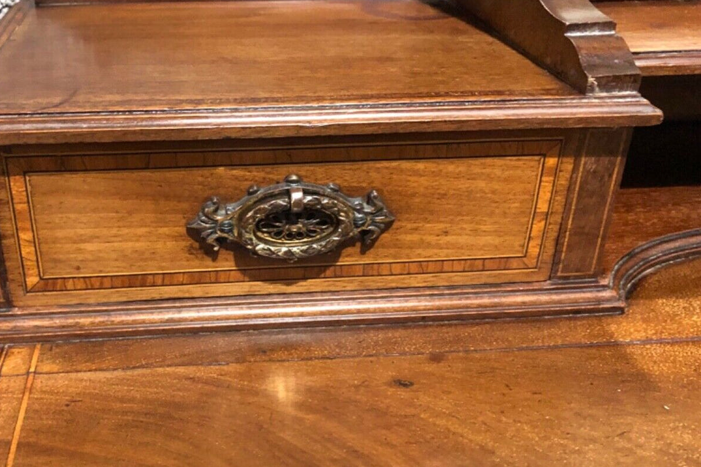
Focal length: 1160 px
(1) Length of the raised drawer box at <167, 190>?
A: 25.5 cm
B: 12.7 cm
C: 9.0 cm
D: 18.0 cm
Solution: A
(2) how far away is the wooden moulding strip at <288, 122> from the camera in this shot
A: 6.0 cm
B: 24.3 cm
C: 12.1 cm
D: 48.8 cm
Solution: D
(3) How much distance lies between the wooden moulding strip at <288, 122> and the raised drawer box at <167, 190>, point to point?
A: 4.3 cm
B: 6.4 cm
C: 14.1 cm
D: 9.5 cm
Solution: B
